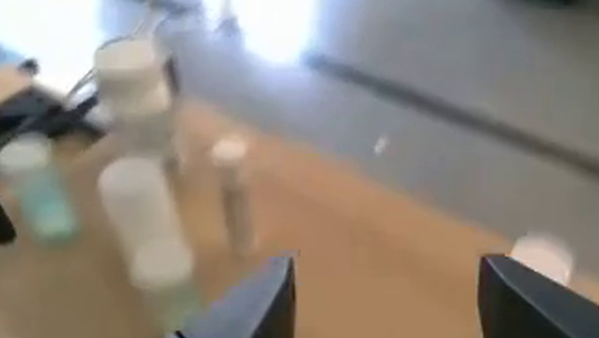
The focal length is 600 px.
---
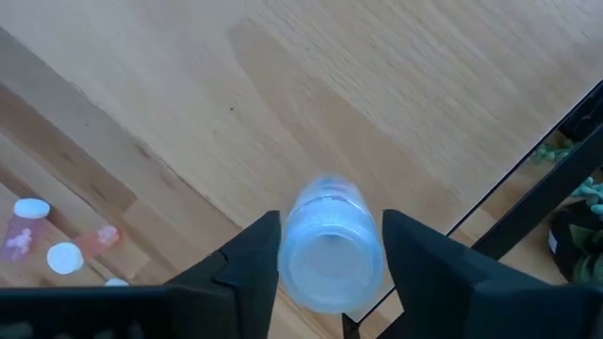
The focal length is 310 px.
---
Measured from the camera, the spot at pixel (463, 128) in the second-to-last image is 199cm away.
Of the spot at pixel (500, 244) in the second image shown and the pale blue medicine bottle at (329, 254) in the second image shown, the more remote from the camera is the spot at pixel (500, 244) in the second image shown.
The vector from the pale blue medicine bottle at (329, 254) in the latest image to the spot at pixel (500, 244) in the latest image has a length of 7cm.
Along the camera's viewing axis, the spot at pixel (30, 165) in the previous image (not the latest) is 33cm out.
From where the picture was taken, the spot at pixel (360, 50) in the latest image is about 14cm away.
